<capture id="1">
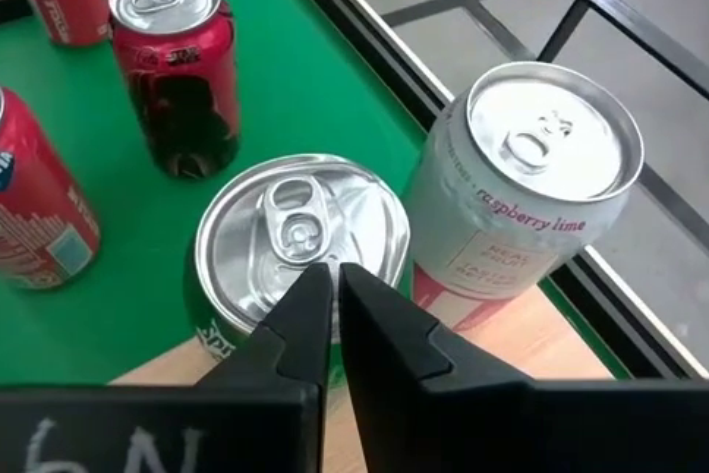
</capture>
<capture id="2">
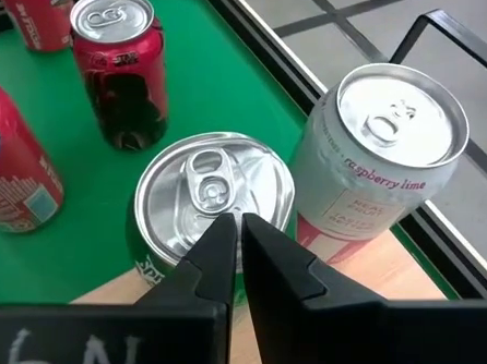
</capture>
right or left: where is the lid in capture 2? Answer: Right.
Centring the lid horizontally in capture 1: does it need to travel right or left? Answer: Left.
